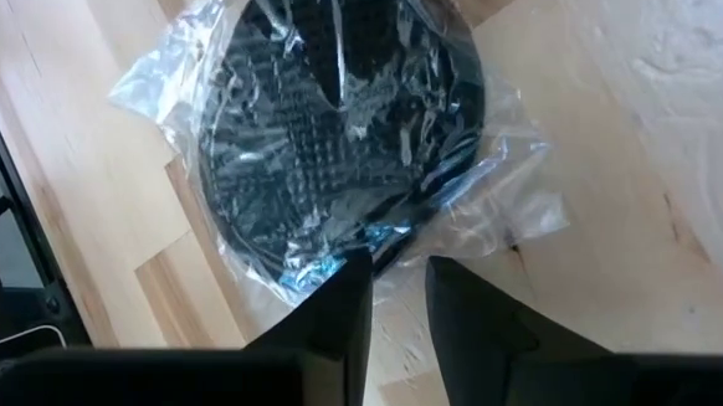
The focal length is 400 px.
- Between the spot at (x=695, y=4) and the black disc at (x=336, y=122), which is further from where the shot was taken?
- the black disc at (x=336, y=122)
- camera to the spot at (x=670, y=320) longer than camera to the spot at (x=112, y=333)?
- no
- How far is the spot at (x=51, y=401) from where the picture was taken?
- around 37 mm
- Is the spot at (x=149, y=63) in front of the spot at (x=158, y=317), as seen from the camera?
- yes
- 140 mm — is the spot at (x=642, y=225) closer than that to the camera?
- yes
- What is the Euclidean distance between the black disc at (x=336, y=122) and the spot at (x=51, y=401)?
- around 81 mm
